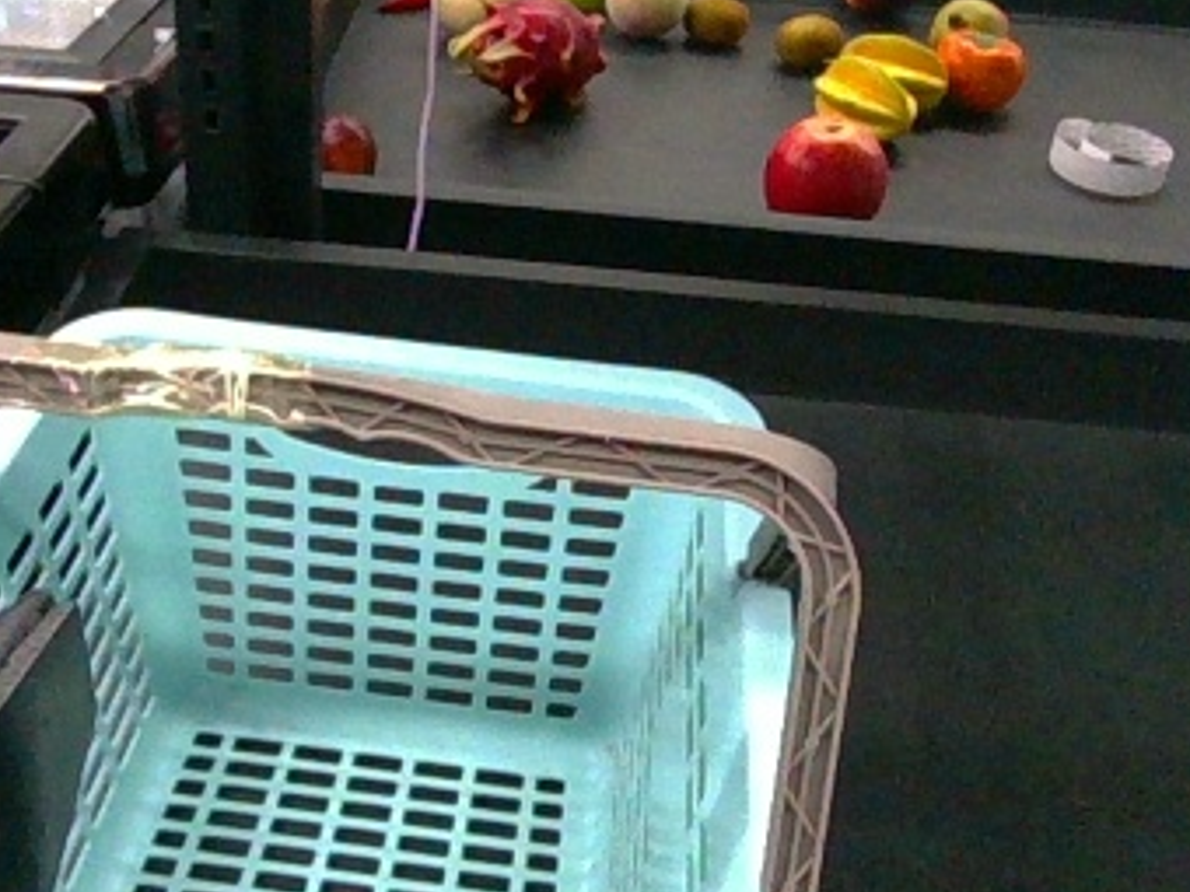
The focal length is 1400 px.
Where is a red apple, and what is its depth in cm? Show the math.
Position in the image: (831, 162)
Edge pixels: (769, 161), (887, 171)
Size in pixels = sqrt((887 - 769)**2 + (171 - 161)**2) = 118 px
Physical size ~ 9.3 cm
Depth = focal length * physical size / size in pixels = 1400 * 9.3 / 118 = 110.3 cm
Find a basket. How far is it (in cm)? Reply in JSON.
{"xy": [439, 890], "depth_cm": 58.8}
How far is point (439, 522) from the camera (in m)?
0.61
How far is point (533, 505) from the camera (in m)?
0.60
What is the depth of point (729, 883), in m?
0.38
